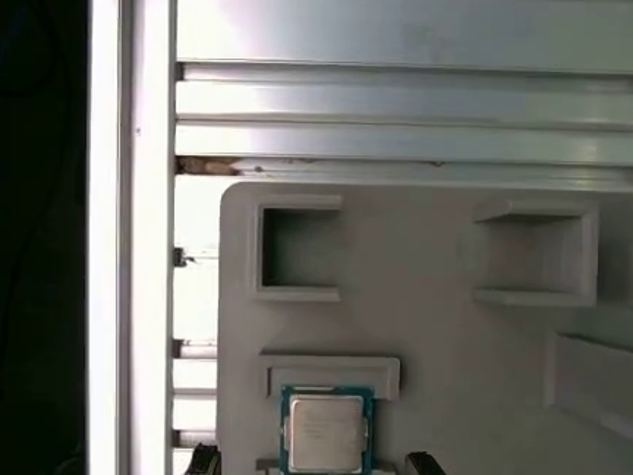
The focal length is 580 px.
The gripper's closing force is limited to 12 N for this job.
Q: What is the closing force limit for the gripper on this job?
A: The gripper's closing force is limited to 12 N.
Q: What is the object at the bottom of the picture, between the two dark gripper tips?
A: A computer processor (CPU)
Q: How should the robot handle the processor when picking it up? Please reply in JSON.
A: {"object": "processor", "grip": "hold gently by opposite edges", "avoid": "touching the contacts on the underside", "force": "light"}
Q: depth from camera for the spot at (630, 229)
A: Its depth is about 25.8 cm.
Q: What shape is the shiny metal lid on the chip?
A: The metal lid is roughly square, with small tabs sticking out at its sides.
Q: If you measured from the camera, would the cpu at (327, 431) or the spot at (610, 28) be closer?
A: The cpu at (327, 431) is closer to the camera.
